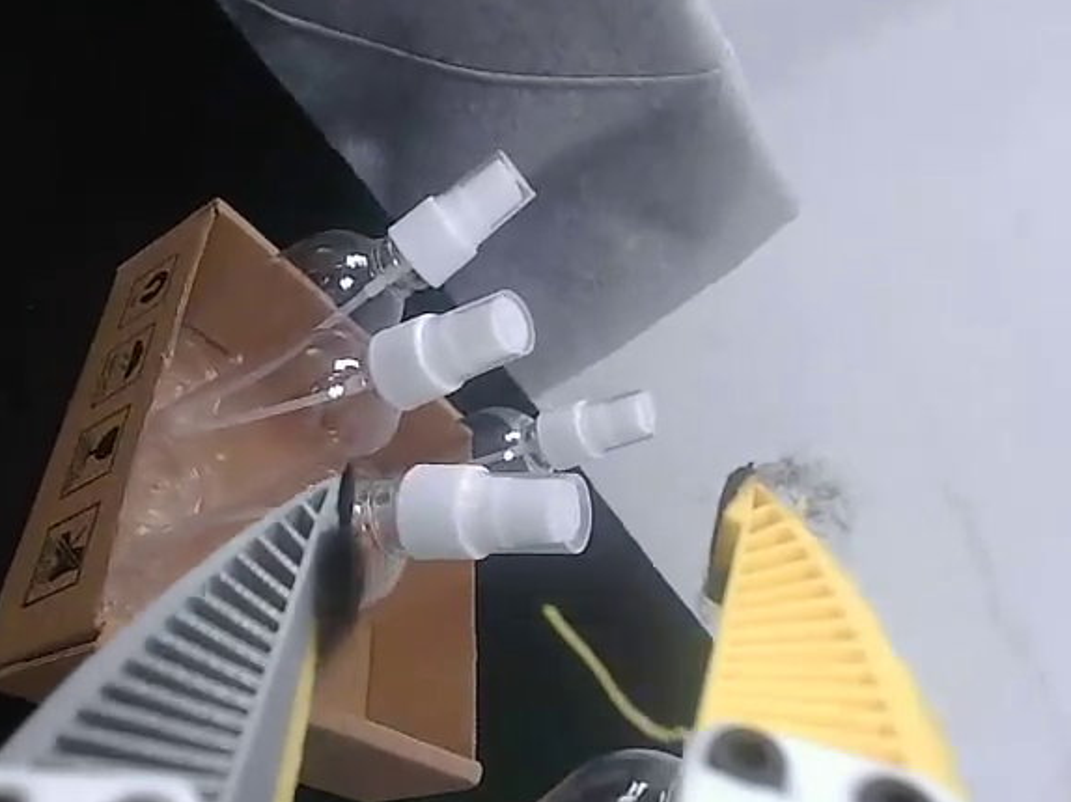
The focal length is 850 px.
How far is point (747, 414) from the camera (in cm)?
82.6
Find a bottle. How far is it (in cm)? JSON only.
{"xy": [514, 442], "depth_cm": 31.1}
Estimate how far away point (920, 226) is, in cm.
78.4
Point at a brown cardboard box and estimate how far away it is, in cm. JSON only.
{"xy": [392, 709], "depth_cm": 31.8}
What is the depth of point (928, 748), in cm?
7.9
